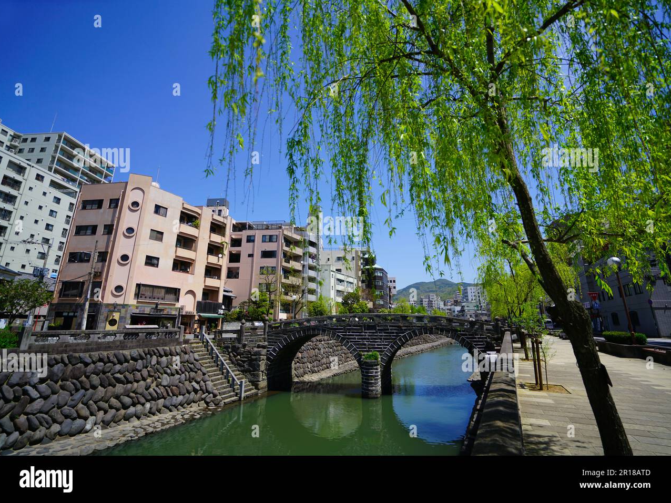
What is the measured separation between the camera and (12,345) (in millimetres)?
10606

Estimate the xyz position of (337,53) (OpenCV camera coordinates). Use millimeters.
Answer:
(26, -2857, 4657)

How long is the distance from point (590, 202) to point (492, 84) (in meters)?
2.98

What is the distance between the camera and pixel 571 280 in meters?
16.6

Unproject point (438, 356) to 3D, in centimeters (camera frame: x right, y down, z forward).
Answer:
(1338, 1356, 4183)

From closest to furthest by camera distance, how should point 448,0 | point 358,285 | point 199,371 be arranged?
point 448,0 → point 199,371 → point 358,285

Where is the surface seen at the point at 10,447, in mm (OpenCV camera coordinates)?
(-9112, 5507, 9046)

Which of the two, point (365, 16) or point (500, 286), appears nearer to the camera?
point (365, 16)

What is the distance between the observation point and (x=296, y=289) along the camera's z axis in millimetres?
39678

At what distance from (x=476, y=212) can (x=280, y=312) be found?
116 ft

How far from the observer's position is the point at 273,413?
53.6 feet

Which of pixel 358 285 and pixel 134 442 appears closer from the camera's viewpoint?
pixel 134 442

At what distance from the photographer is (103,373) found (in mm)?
12335

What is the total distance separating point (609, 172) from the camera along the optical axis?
4.00m

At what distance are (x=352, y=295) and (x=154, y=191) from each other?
29436 millimetres

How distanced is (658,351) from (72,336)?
26913 millimetres

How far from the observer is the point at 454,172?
4491 mm

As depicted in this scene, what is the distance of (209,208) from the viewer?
3109 cm

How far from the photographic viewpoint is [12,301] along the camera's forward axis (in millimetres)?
19186

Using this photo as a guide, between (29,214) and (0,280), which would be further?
(29,214)

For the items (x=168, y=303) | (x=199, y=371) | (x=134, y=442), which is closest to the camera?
(x=134, y=442)

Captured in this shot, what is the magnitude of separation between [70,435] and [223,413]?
6.04 metres

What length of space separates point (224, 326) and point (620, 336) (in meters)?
28.2
